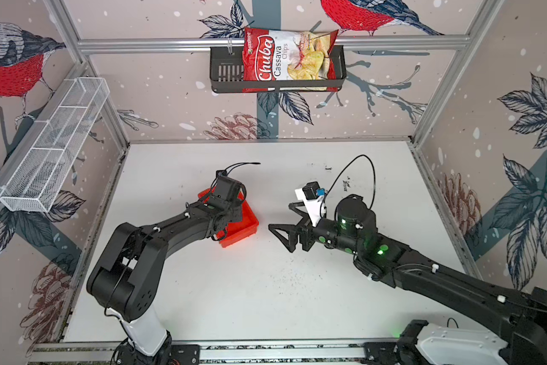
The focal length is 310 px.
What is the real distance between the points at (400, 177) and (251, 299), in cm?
68.7
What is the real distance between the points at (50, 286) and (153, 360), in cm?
41.0
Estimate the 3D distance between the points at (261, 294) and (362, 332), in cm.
27.9
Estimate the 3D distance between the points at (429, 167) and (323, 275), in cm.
65.0
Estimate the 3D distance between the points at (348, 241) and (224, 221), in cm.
28.0
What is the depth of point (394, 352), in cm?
75.1
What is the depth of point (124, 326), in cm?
54.5
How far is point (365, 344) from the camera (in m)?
0.768
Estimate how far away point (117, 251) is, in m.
0.490
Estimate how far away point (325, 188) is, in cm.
64.6
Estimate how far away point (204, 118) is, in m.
1.205
